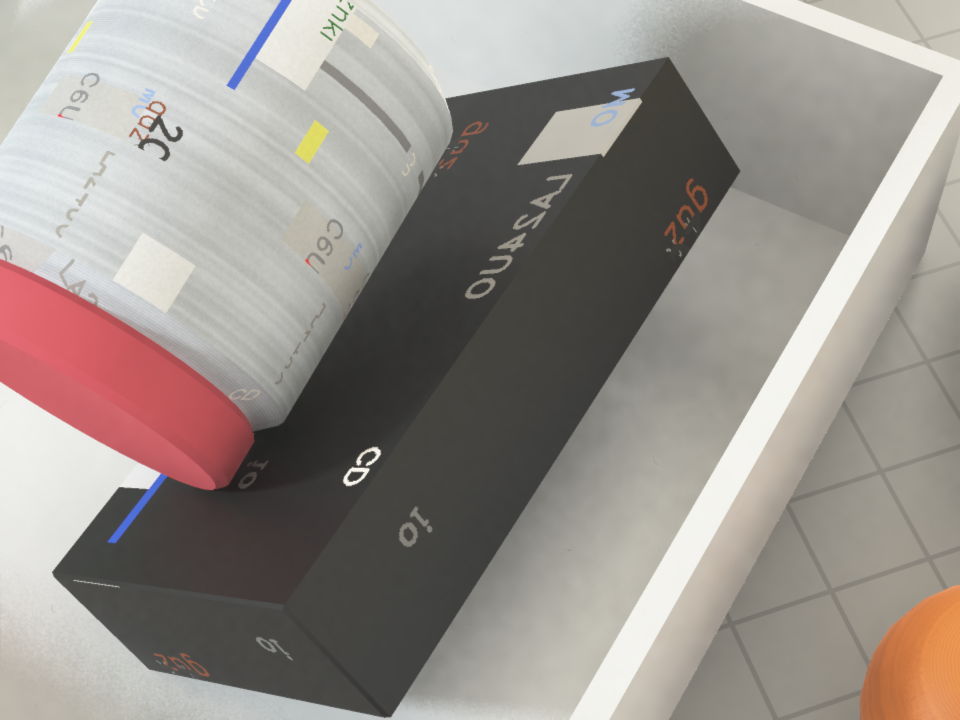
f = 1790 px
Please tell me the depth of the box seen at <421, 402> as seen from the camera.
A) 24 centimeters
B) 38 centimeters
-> B
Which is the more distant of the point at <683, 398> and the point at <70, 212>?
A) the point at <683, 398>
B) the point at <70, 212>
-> A
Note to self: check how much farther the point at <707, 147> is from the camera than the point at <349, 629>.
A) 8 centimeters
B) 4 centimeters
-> A
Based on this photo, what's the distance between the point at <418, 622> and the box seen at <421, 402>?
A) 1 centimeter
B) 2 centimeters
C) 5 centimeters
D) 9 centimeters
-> C
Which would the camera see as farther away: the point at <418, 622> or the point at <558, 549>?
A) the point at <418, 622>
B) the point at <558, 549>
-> B
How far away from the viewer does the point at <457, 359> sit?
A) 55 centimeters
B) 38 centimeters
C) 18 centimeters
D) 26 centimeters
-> B
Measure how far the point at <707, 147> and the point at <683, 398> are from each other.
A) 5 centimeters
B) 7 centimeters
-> B
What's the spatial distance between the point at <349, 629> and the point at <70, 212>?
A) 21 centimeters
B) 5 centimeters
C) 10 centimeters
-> C
